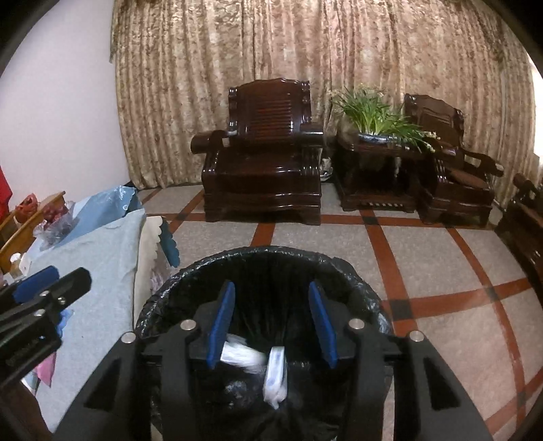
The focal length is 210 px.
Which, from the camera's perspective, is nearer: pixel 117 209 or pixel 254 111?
pixel 117 209

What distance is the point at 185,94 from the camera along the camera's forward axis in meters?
1.70

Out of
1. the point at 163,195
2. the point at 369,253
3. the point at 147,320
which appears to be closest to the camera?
the point at 147,320

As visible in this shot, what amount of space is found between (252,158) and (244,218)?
0.49 m

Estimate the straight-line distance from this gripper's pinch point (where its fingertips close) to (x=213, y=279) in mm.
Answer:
238

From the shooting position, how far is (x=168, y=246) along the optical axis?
25.33 inches

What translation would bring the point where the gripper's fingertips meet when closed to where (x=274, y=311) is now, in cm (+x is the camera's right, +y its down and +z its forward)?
(0.4, 11.7, 25.2)

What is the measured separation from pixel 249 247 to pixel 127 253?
0.921ft

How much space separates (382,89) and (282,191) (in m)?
1.41

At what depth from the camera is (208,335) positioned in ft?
0.23

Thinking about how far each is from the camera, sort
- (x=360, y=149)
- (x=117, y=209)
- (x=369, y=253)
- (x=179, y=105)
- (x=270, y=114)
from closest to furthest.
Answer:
(x=117, y=209) → (x=369, y=253) → (x=360, y=149) → (x=270, y=114) → (x=179, y=105)

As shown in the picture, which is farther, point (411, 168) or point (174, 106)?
point (174, 106)

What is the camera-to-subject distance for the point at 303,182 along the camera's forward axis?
123.6 cm

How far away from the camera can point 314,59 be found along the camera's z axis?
137.1cm

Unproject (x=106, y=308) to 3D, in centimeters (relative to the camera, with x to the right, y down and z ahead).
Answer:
(-30.6, 14.3, 27.5)

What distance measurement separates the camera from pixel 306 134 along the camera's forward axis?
1.06 m

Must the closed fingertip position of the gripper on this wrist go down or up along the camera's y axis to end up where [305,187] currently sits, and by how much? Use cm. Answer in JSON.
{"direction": "up", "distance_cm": 30.8}

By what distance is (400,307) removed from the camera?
0.77m

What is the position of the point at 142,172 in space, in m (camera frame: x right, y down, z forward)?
(-1.651, -0.744, 2.211)

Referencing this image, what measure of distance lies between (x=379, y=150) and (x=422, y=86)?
1.18 meters

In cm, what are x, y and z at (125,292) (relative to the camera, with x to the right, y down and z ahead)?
(-26.7, 11.1, 29.8)

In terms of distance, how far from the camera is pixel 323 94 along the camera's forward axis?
1539 mm

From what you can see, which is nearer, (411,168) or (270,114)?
(411,168)

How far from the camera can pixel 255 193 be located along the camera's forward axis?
51.75 inches

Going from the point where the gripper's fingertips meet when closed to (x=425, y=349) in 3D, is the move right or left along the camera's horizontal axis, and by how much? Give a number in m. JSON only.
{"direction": "right", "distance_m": 0.057}

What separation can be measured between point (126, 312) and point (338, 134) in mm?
1822

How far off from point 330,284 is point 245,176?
1076 millimetres
